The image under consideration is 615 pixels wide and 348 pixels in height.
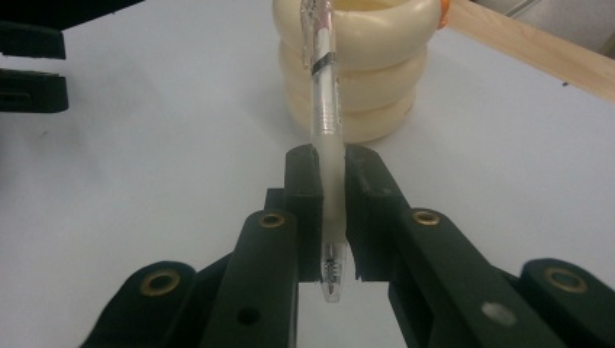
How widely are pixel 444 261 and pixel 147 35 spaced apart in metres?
0.379

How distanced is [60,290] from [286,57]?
0.652 feet

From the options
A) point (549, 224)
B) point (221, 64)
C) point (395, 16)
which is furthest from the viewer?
point (221, 64)

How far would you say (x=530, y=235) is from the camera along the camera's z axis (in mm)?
196

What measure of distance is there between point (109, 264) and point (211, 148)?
10.3 cm

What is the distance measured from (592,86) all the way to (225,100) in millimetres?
345

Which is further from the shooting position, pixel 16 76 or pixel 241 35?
pixel 241 35

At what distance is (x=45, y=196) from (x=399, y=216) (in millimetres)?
257

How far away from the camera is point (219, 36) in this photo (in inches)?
12.99

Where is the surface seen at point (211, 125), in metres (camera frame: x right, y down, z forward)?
(-0.078, -0.040, 0.258)

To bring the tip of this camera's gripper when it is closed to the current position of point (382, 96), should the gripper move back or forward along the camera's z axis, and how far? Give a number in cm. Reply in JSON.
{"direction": "forward", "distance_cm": 8.3}

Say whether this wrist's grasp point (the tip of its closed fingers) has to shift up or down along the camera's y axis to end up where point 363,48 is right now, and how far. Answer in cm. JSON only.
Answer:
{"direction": "up", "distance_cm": 7.4}

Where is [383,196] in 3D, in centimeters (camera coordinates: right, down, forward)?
(1.9, 0.6, 7.8)

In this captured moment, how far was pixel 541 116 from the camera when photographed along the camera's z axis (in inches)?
9.87

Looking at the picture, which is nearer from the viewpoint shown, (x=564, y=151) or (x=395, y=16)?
(x=395, y=16)

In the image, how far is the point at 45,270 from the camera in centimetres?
19.4

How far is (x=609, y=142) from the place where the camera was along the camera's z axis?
233 mm

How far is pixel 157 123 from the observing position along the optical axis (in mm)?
262

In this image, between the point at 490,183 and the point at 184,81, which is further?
the point at 184,81

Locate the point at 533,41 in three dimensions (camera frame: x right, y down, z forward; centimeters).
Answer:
(24.9, -14.6, 34.4)

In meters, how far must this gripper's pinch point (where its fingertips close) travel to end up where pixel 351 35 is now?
0.098

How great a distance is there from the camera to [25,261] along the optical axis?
198mm

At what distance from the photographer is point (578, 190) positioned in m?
0.212

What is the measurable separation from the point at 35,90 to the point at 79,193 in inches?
2.89

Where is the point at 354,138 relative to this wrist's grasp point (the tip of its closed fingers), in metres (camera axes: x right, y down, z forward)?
(0.026, -0.032, 0.116)

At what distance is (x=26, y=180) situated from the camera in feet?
0.762

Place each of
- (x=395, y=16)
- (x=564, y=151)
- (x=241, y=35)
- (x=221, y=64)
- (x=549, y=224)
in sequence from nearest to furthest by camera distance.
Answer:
(x=395, y=16) < (x=549, y=224) < (x=564, y=151) < (x=221, y=64) < (x=241, y=35)
